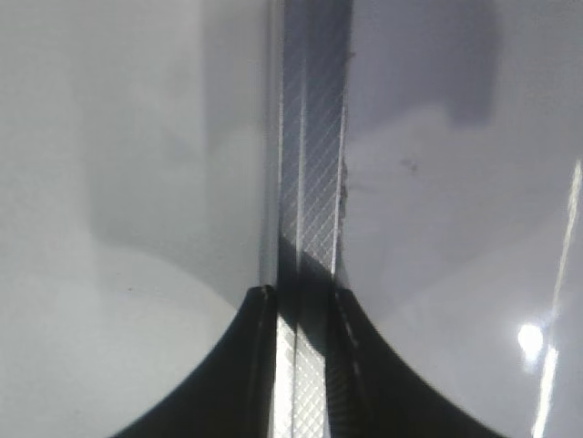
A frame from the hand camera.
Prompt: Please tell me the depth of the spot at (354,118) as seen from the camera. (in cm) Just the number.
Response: 10.5

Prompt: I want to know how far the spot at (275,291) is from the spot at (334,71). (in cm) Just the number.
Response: 5.6

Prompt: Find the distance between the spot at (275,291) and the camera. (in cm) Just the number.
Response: 11.5

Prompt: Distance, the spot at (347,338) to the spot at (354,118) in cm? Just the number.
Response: 4.9

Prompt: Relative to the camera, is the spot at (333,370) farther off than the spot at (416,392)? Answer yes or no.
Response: Yes.

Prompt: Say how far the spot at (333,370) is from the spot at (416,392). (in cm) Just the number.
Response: 2.9

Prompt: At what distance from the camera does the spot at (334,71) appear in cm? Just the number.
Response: 10.2

